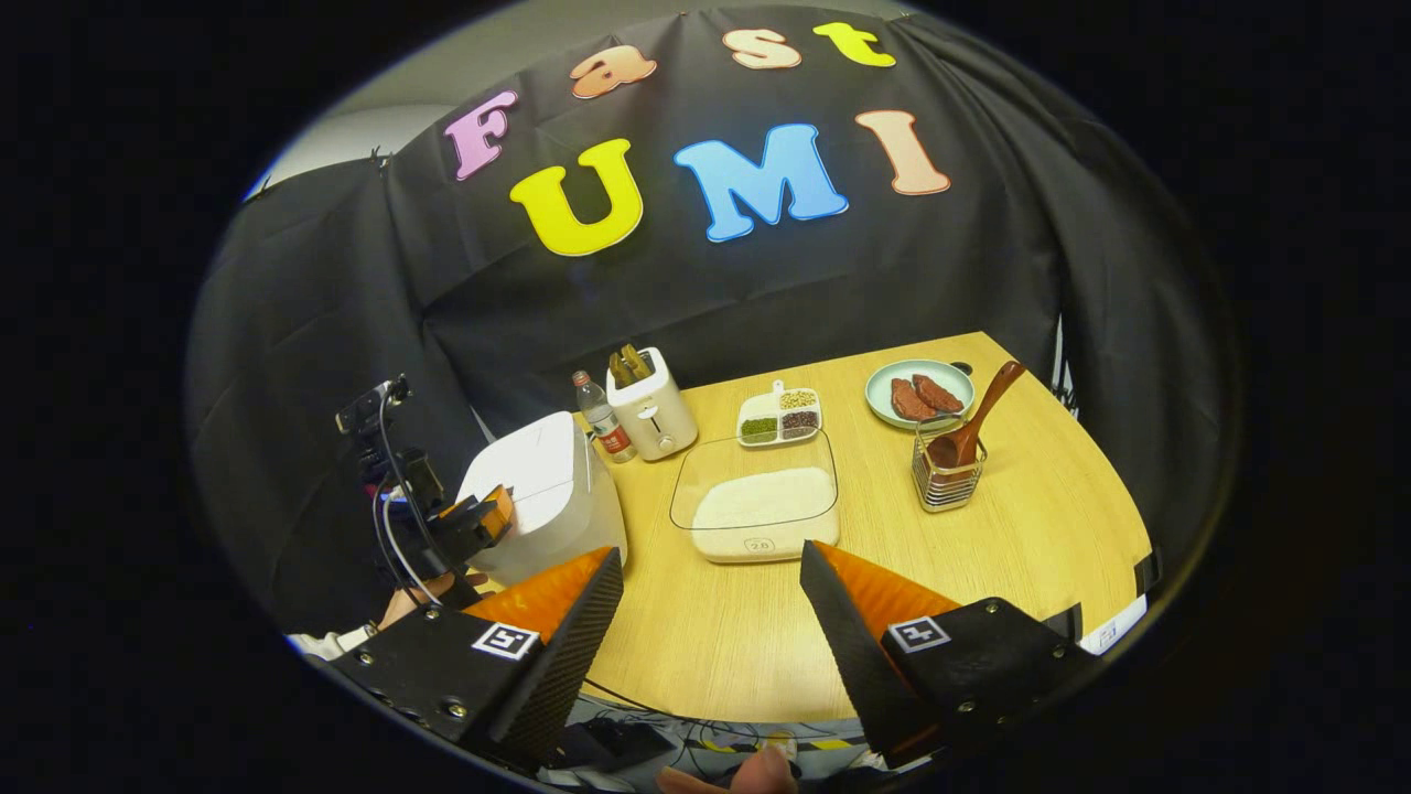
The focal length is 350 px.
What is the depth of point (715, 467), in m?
0.554
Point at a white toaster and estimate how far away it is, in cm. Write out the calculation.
Location: (654, 417)
Opposite edges: (618, 421), (678, 391)
Size in the image = √((678 - 618)² + (421 - 391)²) = 67 px
True size ≈ 12.4 cm
Distance from the camera = focal length · true size / size in the image = 350 · 12.4 / 67 = 64.8 cm
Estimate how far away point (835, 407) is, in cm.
64.7
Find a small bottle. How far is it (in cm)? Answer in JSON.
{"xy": [595, 406], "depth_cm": 63.1}
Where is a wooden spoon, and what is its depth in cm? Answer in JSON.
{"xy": [952, 448], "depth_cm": 35.1}
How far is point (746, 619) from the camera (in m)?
0.346
